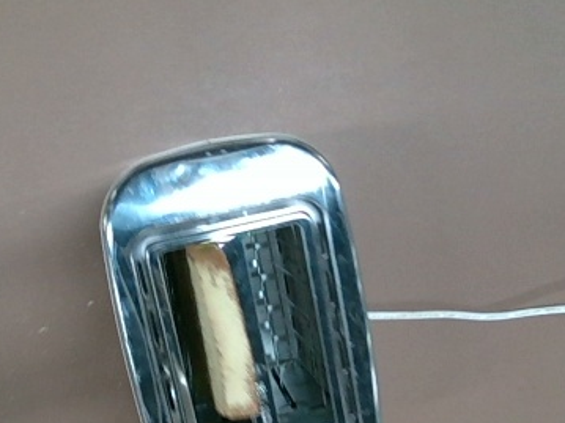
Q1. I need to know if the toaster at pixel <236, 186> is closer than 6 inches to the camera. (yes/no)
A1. No.

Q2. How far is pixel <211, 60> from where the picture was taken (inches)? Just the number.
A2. 21.1

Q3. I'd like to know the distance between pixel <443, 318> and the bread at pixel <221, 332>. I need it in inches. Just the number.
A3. 11.7

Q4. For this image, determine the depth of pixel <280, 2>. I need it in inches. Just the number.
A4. 21.5

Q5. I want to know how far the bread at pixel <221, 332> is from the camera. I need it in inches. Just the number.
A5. 14.4

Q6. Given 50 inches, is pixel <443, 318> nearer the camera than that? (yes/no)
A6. Yes.

